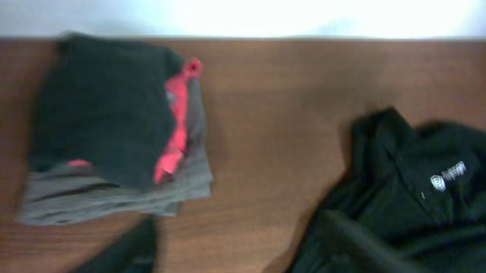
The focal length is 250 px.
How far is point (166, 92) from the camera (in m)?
0.398
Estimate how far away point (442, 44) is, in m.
0.673
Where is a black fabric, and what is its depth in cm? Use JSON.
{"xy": [105, 122], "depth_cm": 31.6}
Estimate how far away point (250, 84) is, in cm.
52.6
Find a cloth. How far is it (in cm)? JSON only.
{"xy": [408, 196], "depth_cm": 45.6}
